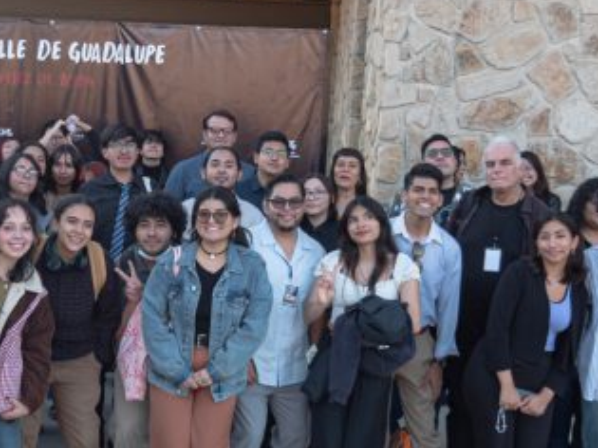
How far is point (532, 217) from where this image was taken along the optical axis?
5.65 metres

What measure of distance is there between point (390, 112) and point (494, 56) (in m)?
0.89

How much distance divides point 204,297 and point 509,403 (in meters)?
1.43

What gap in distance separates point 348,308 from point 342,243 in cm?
33

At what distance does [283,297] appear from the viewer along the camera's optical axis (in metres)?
5.18

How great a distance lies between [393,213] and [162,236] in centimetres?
180

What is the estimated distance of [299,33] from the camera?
8694mm

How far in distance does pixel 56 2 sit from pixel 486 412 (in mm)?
9285

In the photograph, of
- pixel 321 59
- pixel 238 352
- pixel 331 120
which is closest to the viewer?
pixel 238 352

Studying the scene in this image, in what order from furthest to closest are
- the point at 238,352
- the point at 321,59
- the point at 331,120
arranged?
1. the point at 331,120
2. the point at 321,59
3. the point at 238,352

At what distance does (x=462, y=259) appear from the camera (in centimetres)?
564

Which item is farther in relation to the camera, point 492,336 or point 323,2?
point 323,2

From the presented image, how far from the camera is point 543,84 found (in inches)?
328

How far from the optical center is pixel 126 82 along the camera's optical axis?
346 inches

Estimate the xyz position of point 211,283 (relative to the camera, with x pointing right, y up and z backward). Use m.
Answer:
(-0.40, -0.27, -4.88)

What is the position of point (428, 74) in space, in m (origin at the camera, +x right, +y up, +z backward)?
(0.95, 1.11, -8.22)

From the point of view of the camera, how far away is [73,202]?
4.91m

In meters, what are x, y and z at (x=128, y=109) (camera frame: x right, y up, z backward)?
(-1.41, 0.95, -8.78)

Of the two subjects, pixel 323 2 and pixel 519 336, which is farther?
pixel 323 2

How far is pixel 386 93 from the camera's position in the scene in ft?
26.9

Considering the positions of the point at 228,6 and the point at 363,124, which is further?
the point at 228,6

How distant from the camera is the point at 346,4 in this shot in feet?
35.0

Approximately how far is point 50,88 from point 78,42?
445 millimetres
